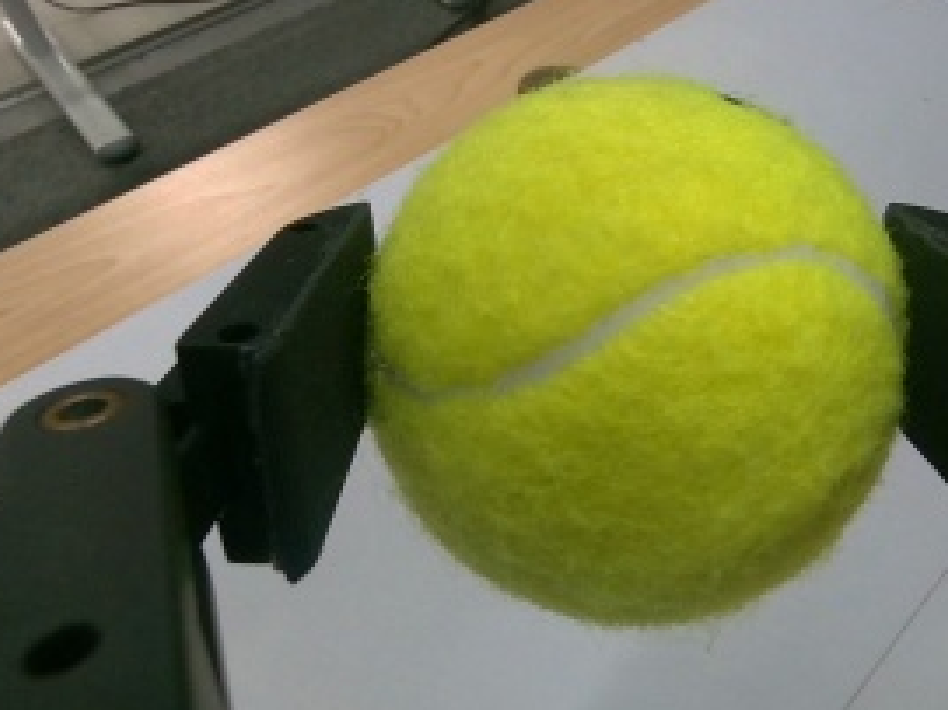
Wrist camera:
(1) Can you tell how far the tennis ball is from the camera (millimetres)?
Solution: The photo places the tennis ball at a depth of 61 mm.
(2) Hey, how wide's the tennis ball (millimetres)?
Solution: Measured across, the tennis ball comes to 52 mm.
